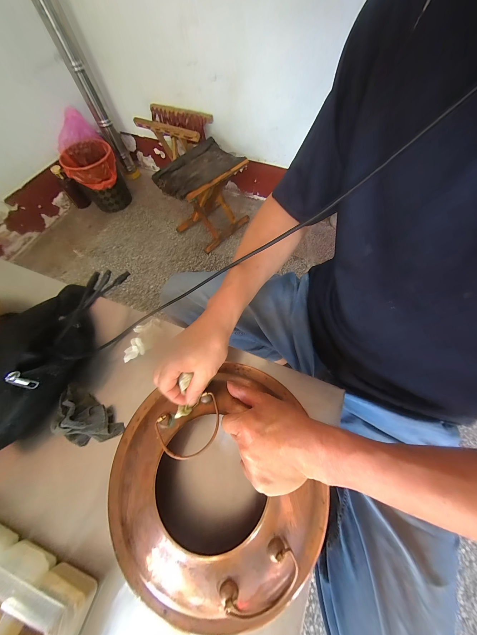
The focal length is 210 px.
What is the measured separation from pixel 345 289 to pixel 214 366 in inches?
8.46

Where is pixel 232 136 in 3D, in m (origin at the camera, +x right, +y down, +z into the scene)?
(-0.026, -0.853, 0.977)

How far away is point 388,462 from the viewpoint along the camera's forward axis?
0.214 m

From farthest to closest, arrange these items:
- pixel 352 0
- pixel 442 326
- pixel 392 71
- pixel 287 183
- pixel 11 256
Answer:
pixel 11 256 → pixel 352 0 → pixel 287 183 → pixel 442 326 → pixel 392 71

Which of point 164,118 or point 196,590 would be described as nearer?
point 196,590

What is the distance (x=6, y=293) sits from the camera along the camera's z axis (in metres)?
0.451

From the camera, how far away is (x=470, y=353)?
0.657ft

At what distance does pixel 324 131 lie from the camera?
0.225 metres

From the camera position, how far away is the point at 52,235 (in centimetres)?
105.5

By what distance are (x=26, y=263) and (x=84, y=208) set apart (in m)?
0.447

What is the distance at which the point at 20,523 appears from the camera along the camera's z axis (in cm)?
28.2

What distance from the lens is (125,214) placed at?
117.6cm

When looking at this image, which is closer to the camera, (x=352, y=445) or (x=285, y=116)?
(x=352, y=445)

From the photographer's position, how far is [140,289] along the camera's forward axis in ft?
3.150

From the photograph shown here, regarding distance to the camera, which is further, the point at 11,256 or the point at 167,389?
the point at 11,256

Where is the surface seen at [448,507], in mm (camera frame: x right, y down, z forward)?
(197, 179, 196)

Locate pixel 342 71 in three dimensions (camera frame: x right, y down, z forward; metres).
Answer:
(0.096, -0.229, 0.193)

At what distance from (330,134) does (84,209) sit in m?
1.493

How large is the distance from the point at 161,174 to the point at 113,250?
47.2cm

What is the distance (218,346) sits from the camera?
26.1 cm

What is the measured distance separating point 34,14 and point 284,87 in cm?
95.5

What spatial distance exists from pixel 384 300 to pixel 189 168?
0.904 meters

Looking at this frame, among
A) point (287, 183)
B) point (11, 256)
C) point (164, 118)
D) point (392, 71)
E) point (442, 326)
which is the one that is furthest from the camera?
point (11, 256)
